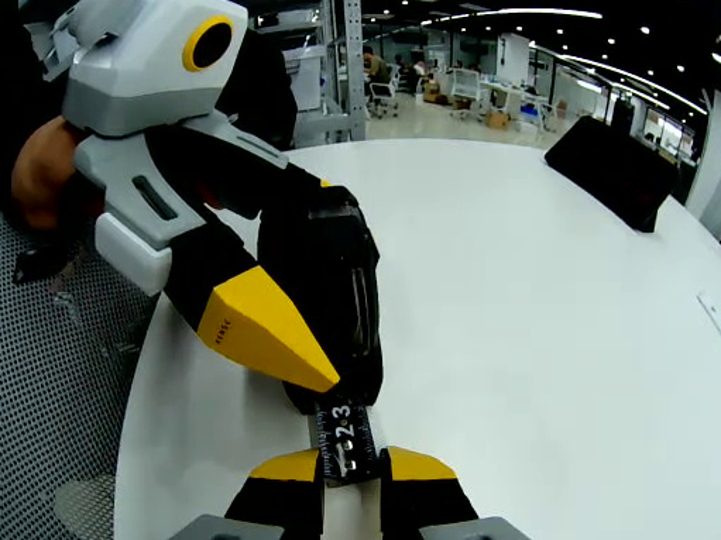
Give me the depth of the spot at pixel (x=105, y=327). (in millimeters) ~166 millimeters
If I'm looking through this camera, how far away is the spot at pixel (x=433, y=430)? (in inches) ~5.1 inches
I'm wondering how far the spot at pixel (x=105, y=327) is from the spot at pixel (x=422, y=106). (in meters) ~4.498 meters
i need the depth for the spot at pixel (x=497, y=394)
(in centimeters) ~14.2 centimeters
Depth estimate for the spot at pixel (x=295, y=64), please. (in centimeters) ~80.4 centimeters
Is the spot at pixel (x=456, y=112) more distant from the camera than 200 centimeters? yes
